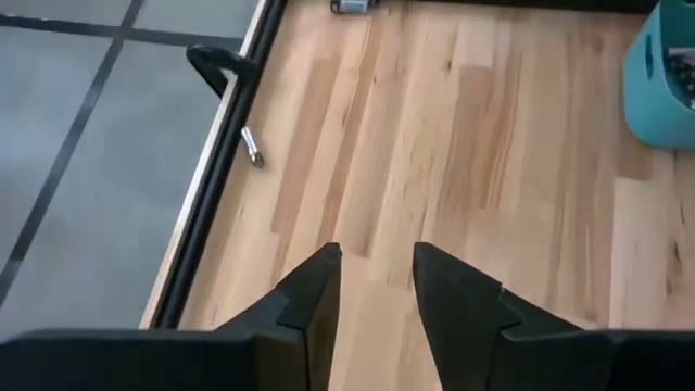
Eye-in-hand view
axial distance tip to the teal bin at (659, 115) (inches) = 8.7
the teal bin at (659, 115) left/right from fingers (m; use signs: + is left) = -0.264
